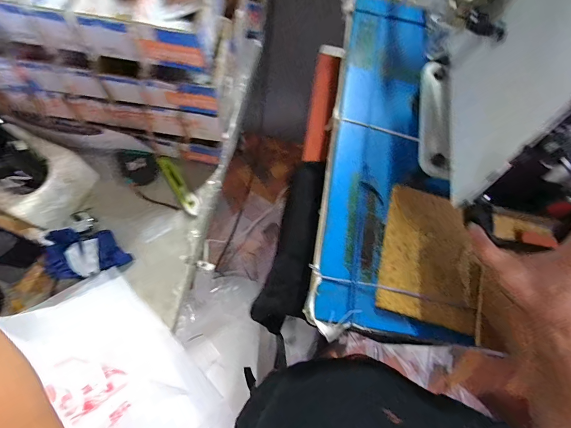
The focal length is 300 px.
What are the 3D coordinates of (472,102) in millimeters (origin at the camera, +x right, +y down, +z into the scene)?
(227, -134, 359)

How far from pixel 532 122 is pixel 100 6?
59.3cm

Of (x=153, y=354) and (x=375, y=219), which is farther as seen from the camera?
(x=153, y=354)

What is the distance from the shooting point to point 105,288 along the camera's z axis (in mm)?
562

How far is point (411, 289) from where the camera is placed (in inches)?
16.32

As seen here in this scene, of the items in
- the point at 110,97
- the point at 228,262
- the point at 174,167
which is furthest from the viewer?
the point at 228,262

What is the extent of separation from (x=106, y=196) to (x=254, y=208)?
0.885 meters

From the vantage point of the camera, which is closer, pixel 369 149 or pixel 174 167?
pixel 369 149

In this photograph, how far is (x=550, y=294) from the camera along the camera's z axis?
0.966ft

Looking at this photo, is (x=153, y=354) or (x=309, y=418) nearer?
(x=309, y=418)

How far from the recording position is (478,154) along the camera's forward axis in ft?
1.156

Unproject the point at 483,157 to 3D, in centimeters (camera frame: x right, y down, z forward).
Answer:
(22.8, -6.6, 34.3)

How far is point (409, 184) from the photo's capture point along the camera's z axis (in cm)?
46.0

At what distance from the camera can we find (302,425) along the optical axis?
0.958 ft

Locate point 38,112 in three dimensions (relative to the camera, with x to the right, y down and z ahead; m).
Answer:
(-0.487, -0.202, 0.618)

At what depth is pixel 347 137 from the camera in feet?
1.612

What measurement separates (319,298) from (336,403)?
0.120m

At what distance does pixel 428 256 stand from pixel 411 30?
42.4cm

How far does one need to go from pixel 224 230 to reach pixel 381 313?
3.920 ft

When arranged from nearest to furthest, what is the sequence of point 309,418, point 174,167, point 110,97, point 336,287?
point 309,418 → point 336,287 → point 110,97 → point 174,167

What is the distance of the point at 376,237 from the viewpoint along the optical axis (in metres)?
0.439

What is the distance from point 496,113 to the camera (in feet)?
1.044

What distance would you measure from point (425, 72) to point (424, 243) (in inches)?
10.25
